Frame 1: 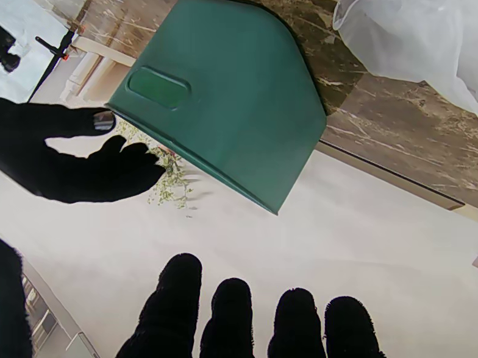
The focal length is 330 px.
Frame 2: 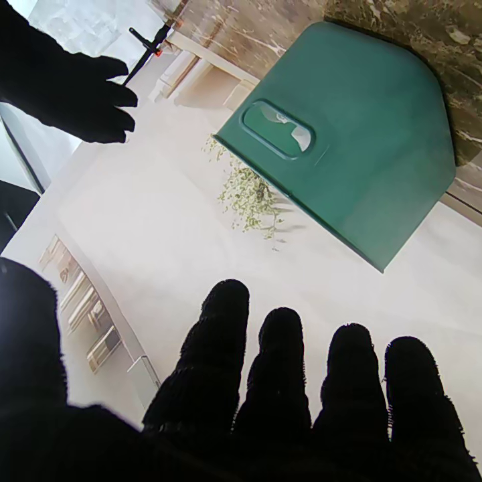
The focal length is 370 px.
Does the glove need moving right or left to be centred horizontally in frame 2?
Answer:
right
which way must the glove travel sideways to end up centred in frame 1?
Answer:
right
